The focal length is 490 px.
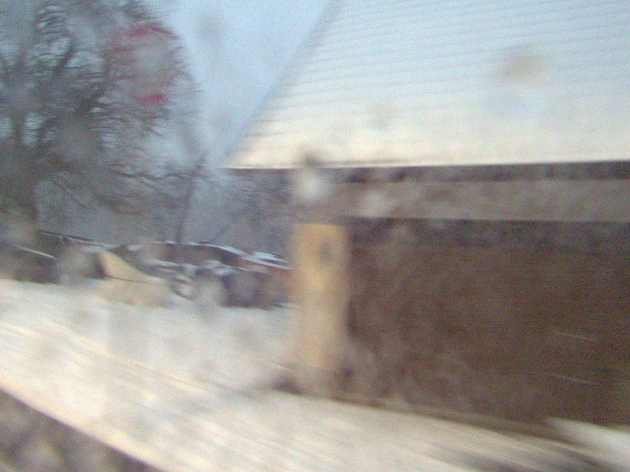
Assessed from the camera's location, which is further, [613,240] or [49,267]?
[49,267]

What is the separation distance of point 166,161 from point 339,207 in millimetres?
2854

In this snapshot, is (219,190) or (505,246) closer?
(505,246)

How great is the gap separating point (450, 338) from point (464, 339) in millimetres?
151

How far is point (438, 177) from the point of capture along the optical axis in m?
5.49

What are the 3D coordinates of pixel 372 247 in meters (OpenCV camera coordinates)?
(0.70, 0.13, 6.10)

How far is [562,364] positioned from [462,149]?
2.45 meters

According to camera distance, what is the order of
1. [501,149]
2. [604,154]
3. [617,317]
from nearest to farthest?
[604,154], [501,149], [617,317]

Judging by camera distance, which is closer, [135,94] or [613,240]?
[135,94]

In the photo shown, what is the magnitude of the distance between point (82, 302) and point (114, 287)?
2.62 ft

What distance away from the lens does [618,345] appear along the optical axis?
5245 millimetres

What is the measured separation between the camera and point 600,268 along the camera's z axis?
17.6 feet

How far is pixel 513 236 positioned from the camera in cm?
563

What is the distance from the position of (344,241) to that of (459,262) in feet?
4.42

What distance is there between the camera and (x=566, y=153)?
4.62 metres

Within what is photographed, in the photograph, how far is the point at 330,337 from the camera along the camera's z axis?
596 centimetres

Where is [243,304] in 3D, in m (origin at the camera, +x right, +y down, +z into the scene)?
(-2.12, 1.97, 14.28)

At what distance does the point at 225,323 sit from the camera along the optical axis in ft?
31.4

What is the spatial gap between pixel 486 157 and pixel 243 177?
2.60 meters

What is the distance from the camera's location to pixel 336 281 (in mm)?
6011

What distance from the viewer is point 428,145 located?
5191 millimetres

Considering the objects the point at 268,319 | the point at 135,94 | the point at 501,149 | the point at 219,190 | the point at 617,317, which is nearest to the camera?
the point at 135,94

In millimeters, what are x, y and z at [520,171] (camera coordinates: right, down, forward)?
(2052, -618, 5169)
